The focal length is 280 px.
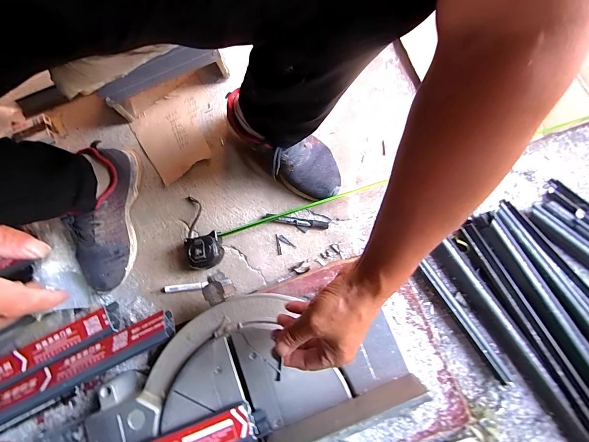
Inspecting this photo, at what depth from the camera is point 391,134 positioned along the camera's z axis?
59.2 cm

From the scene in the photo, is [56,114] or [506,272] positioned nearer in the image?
[506,272]

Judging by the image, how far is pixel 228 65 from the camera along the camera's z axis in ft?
2.037

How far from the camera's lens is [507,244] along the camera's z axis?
0.506 meters

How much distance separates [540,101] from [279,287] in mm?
433

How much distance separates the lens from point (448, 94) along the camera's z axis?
0.650 ft

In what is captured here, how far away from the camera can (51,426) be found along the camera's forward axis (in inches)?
19.09

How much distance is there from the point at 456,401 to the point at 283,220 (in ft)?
1.413

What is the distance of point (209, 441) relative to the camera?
38.5 cm

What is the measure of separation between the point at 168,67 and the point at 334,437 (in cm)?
67.5

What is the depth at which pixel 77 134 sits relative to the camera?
0.642 m

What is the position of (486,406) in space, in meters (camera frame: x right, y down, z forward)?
(0.329, 0.317, 0.480)

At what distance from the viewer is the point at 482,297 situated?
1.640ft

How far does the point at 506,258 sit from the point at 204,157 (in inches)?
24.44

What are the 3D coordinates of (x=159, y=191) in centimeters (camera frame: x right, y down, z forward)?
(-29.0, -6.3, 60.3)

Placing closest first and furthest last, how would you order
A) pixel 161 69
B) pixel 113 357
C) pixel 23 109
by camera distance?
pixel 113 357
pixel 161 69
pixel 23 109

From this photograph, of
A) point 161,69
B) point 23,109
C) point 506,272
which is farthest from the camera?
point 23,109

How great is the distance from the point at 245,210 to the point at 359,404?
390mm

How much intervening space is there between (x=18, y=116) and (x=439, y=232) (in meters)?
0.870

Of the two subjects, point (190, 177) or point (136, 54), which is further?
point (190, 177)

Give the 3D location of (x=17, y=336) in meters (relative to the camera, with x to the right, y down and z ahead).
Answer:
(-0.505, 0.210, 0.511)

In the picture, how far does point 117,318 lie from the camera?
1.629 feet
